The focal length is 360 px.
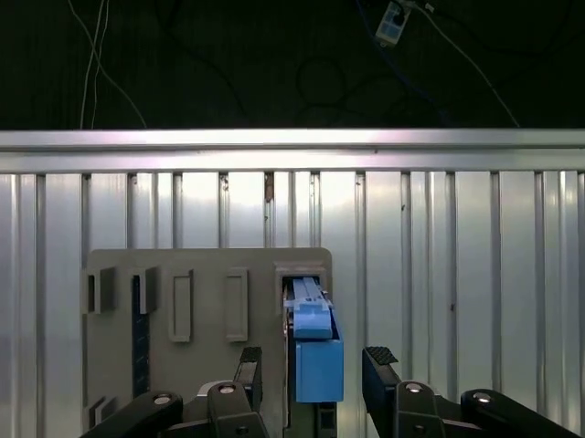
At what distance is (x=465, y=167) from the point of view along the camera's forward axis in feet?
1.040

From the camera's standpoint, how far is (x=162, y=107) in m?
1.142

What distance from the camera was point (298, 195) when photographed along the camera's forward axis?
12.47 inches

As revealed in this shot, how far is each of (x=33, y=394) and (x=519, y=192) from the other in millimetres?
460

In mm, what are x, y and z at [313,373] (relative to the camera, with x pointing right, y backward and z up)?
(10, -155, -64)

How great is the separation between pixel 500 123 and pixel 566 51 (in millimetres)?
319

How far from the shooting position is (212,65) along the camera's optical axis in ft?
3.744

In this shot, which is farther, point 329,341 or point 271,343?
point 271,343

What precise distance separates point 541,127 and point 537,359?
1.104 m

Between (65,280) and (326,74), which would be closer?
(65,280)

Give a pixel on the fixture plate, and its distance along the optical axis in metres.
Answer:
[210,302], 0.304 metres

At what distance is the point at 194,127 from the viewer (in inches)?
44.94

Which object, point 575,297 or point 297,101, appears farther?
point 297,101

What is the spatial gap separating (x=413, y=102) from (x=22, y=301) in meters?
1.132

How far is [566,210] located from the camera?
1.046 feet

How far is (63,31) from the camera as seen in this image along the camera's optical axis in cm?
114.3

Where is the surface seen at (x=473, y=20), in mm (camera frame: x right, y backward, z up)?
(587, -1148, 649)

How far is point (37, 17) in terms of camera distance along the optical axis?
3.751 feet
